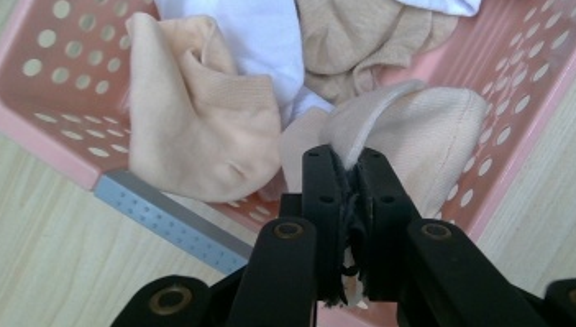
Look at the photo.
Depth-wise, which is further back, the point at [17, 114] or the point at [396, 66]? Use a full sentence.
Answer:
Between the point at [17, 114] and the point at [396, 66], the object deeper in the scene is the point at [396, 66].
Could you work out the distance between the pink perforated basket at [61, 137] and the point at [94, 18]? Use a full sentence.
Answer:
The Euclidean distance from the pink perforated basket at [61, 137] to the point at [94, 18] measures 0.067 m.
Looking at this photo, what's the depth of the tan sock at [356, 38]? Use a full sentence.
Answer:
Looking through the camera, the tan sock at [356, 38] is about 0.195 m away.
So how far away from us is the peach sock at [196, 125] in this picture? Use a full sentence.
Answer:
From where the picture was taken, the peach sock at [196, 125] is about 0.184 m away.
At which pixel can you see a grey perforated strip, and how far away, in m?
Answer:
[166, 221], 0.151 m
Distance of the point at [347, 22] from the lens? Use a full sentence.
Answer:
From the viewpoint of this photo, the point at [347, 22] is 0.196 m away.
